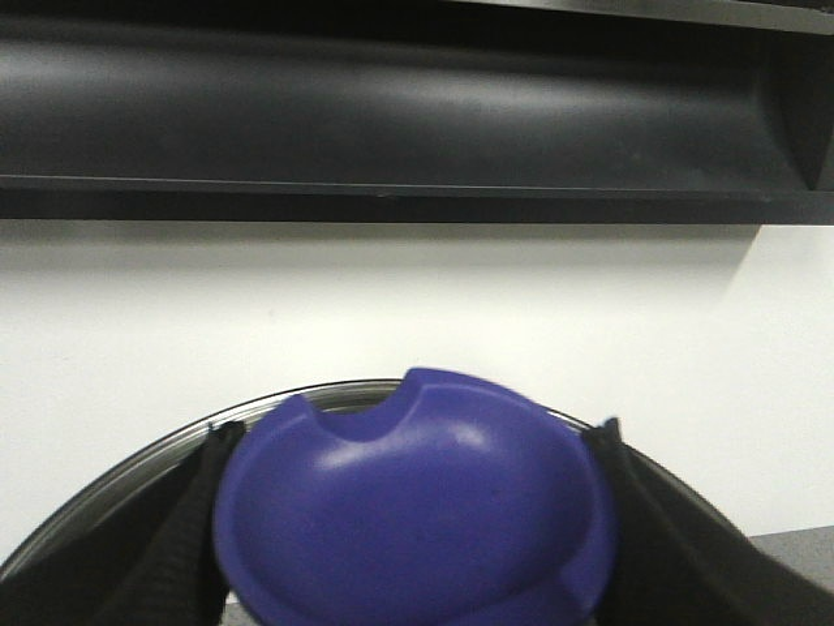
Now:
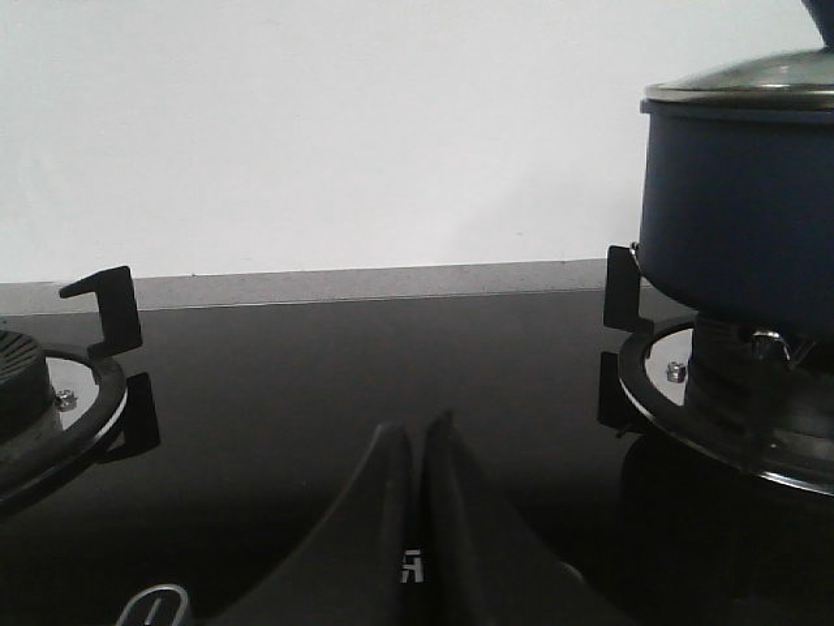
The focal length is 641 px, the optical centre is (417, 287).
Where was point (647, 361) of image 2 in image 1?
out of view
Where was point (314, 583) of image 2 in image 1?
on the gripper
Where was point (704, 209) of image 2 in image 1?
out of view
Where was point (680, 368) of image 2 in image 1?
out of view
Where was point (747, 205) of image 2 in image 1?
out of view
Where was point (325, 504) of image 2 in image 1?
out of view
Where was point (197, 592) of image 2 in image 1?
out of view
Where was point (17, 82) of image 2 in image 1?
out of view
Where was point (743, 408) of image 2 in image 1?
out of view
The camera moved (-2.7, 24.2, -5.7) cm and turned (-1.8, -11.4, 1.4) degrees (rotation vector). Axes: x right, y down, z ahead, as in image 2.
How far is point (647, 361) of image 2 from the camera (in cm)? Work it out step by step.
In image 1: out of view, so can't triangulate
Estimated depth ≈ 34.7 cm
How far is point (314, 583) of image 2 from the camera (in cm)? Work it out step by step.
In image 1: it moves with the camera, so can't triangulate
Estimated depth ≈ 6.1 cm
